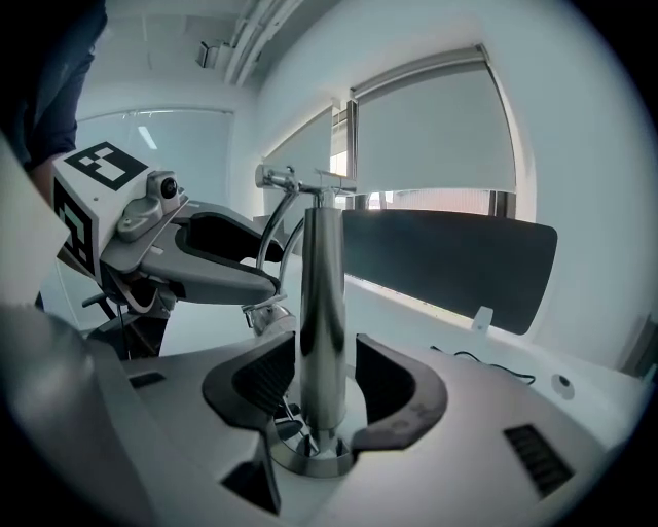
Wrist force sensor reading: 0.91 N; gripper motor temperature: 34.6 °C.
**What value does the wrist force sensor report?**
The wrist force sensor reports 0.91 N.

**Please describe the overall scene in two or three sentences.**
The view shows a bright room with pale walls, windows covered by roller blinds, and a dark panel standing along the edge of a white surface. In the foreground, the jaws of a gripper are positioned around an upright, shiny metal object with curved metal tubes beside it. On the left, another gripper-like device bearing black-and-white square markers and a small camera is visible, with part of a person behind it.

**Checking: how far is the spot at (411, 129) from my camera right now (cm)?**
49.8 centimeters

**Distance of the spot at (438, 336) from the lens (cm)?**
27.2 centimeters

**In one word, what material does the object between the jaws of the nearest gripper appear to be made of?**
Metal

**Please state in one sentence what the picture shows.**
The picture shows a wide-angle view from a gripper whose dark-padded jaws surround a shiny metal post, with a second marker-covered device to the left.

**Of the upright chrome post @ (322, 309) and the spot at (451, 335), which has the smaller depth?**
the upright chrome post @ (322, 309)

